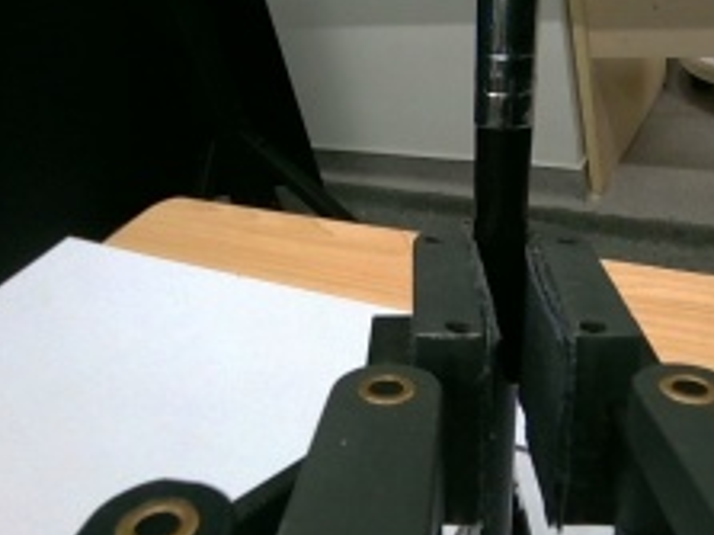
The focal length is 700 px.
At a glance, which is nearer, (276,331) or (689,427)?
(689,427)

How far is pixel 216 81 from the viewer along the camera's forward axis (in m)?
1.530

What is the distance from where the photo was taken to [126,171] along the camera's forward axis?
151.6 centimetres

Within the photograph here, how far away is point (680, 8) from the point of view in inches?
46.21

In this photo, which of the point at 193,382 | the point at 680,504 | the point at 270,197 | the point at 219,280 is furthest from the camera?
the point at 270,197

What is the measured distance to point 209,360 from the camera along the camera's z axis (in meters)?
0.421

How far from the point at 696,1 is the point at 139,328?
112.6 centimetres

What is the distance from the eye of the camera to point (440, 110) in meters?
1.574

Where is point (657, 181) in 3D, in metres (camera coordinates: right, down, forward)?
(0.659, -0.189, 1.452)

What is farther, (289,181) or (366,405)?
(289,181)

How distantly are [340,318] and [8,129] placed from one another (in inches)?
44.21

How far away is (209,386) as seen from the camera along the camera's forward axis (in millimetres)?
401

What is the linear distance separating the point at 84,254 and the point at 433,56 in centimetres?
109.7

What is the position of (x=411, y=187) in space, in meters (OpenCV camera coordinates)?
(0.139, -0.199, 1.716)

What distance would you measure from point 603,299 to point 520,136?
0.94 inches

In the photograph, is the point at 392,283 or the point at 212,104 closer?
the point at 392,283

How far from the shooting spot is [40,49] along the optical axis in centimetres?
133.8

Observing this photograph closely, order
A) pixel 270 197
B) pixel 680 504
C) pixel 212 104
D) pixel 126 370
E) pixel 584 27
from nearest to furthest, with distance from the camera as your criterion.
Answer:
pixel 680 504 → pixel 126 370 → pixel 584 27 → pixel 212 104 → pixel 270 197

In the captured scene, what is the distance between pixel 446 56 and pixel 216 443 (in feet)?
4.164

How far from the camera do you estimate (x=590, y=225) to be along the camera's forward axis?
4.592 feet

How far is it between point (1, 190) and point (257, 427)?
113.7 cm

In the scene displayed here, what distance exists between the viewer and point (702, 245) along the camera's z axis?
1254 millimetres

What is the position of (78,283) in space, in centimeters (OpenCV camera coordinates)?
(-20.3, 1.1, 53.7)
